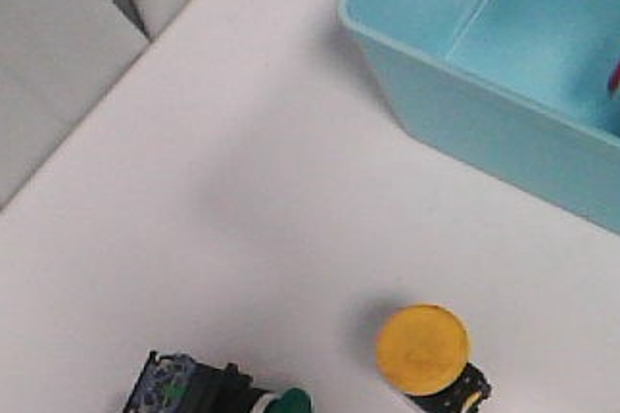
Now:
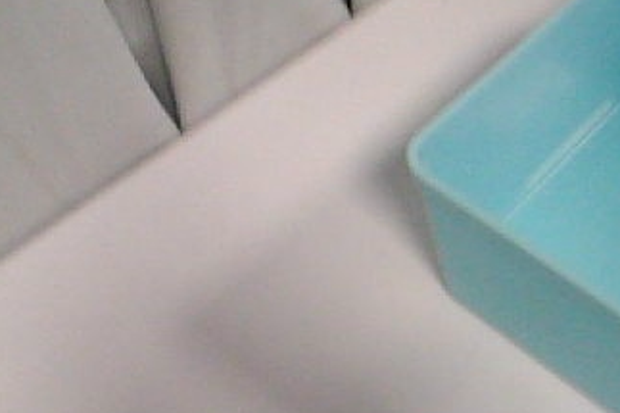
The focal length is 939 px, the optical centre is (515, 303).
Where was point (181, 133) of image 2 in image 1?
[150, 41]
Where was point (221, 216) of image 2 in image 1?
[202, 106]
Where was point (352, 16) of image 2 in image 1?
out of view
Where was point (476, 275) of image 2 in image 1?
[422, 109]
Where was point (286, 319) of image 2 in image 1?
[277, 182]
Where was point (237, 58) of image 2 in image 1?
out of view
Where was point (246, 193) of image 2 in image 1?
[218, 82]
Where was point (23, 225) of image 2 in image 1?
[40, 146]
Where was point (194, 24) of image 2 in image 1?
out of view
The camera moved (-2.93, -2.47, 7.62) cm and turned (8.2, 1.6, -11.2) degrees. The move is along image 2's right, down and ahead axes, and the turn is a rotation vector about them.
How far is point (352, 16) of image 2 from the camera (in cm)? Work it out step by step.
Same point in image 1: out of view, so can't triangulate
Estimated depth ~ 51.5 cm
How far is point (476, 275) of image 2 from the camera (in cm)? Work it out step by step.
Same point in image 1: (422, 109)
Lens distortion: small
Corrected for the turn = (422, 109) rotated by (-8.2, -1.6, 11.2) degrees = (424, 228)
Shift in x = 424 - 476 = -52 px
Pixels from centre = 424 - 515 = -91 px
Depth = (focal length * move right - pixels from centre * move ahead) / shift = (939 * (-2.93) - (-91) * 7.62) / (-52) = (-2751.27 - (-693.42)) / (-52) = -2057.85 / (-52) = 39.6 cm
